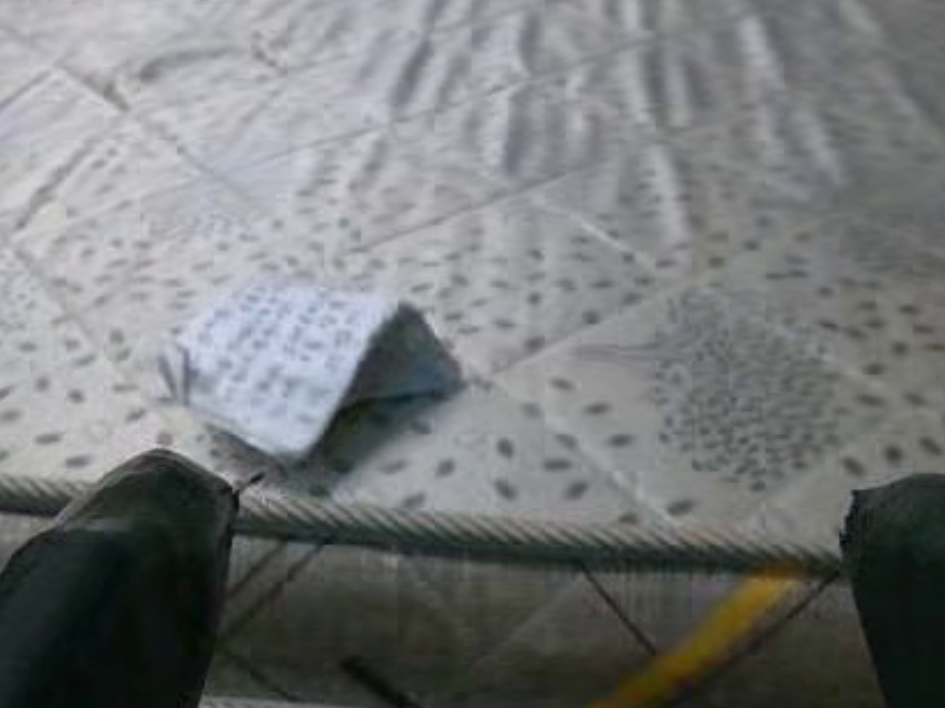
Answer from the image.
Q1. How wide does the paper at (283,355) measure?
Options: 17.3 centimeters | 26.4 centimeters | 7.5 centimeters | 11.4 centimeters
A1. 7.5 centimeters

Q2. What's the range from the camera to the thin yellow strip at (750,603)?
Options: 17.1 centimeters | 41.0 centimeters | 26.5 centimeters | 63.6 centimeters
A2. 26.5 centimeters

Q3. Tell me how far into the scene the paper at (283,355) sits, measured from the camera.
Options: 16.6 centimeters | 51.3 centimeters | 29.2 centimeters | 9.5 centimeters
A3. 29.2 centimeters

